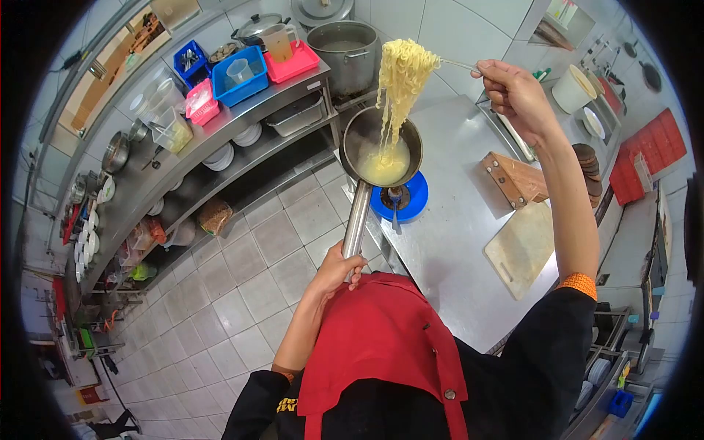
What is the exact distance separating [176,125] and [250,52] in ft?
1.500

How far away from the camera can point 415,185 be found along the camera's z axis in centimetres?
60.5

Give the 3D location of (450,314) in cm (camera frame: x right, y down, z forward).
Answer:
(27.0, 24.9, 57.9)

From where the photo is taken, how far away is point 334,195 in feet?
5.069

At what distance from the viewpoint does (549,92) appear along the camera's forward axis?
2.583 ft

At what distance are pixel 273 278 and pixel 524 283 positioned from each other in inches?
56.97

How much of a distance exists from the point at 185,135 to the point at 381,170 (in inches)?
32.48

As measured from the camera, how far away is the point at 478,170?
668 millimetres

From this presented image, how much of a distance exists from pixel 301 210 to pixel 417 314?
1.290m

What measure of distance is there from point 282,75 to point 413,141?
0.659 m

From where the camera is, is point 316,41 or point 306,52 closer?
point 306,52

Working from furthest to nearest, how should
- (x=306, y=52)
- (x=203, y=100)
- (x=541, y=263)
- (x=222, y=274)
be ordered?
1. (x=222, y=274)
2. (x=306, y=52)
3. (x=203, y=100)
4. (x=541, y=263)

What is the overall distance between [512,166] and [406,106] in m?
0.484

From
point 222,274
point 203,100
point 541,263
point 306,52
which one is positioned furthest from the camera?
point 222,274

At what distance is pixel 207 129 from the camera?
741 mm

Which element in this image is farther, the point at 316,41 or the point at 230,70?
the point at 316,41

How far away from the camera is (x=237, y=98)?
0.705 meters

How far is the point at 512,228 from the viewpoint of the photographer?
61.4 cm

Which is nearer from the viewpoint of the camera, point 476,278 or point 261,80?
point 476,278

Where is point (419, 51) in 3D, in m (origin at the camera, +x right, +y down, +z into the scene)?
(0.077, -0.219, 0.207)

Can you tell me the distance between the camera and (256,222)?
155.1cm

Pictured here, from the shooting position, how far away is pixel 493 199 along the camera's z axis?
0.641m

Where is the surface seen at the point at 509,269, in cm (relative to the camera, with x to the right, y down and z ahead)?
(48.6, 13.0, 59.3)
